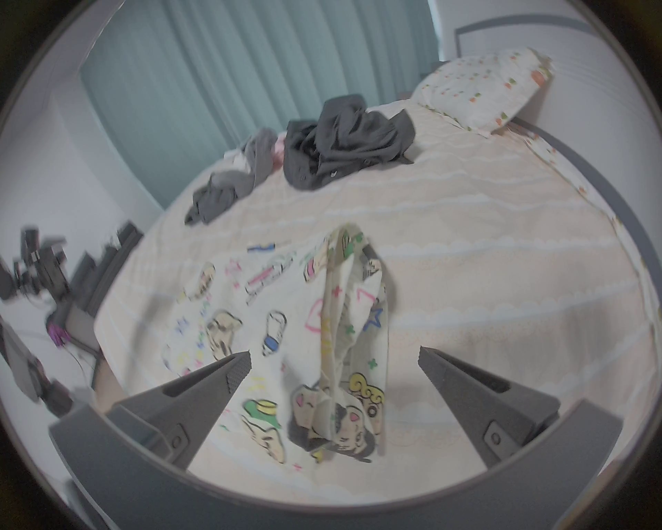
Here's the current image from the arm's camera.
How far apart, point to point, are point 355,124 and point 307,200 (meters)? Roughly 0.165 m
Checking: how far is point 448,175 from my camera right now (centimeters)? Roughly 24.5 cm
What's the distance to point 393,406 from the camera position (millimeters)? Roughly 108 mm
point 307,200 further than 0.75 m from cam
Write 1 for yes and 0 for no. 0
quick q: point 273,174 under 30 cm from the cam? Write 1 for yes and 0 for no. 0
